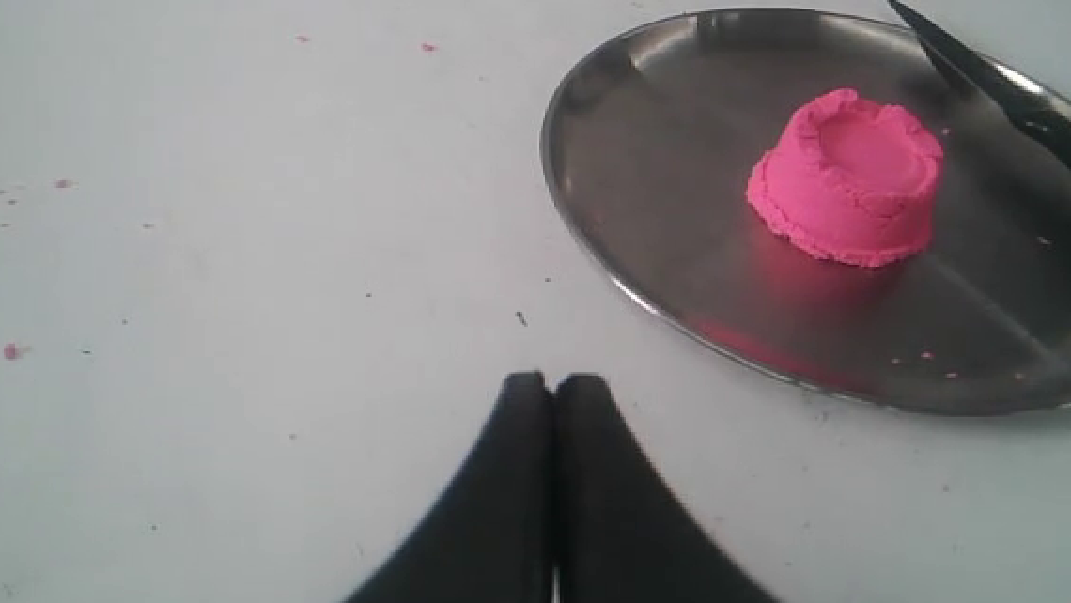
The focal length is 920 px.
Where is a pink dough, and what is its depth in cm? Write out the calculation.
Location: (850, 179)
Opposite edges: (769, 150), (933, 209)
Apparent size = sqrt((933 - 769)^2 + (209 - 150)^2) = 174 px
Actual size: about 6.5 cm
Distance from the camera = focal length * actual size / apparent size = 920 * 6.5 / 174 = 34.4 cm
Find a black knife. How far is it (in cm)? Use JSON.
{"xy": [1034, 124], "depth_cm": 41.5}
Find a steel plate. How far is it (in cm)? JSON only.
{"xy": [677, 162], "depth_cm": 40.0}
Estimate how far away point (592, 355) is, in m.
0.313
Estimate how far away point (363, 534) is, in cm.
25.6
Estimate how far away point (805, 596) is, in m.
0.250
